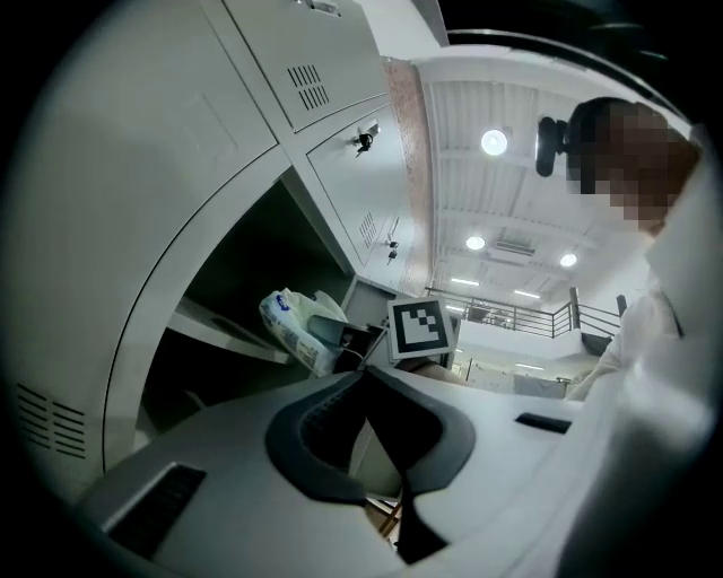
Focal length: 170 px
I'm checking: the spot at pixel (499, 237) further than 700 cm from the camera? nope
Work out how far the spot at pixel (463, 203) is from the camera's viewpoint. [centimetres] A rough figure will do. 376 cm
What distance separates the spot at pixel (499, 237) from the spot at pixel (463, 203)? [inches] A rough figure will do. 55 in
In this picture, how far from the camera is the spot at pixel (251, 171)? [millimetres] 134 mm
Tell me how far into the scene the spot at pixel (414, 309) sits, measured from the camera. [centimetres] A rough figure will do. 18 cm
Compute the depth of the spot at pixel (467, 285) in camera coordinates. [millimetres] 5502 mm
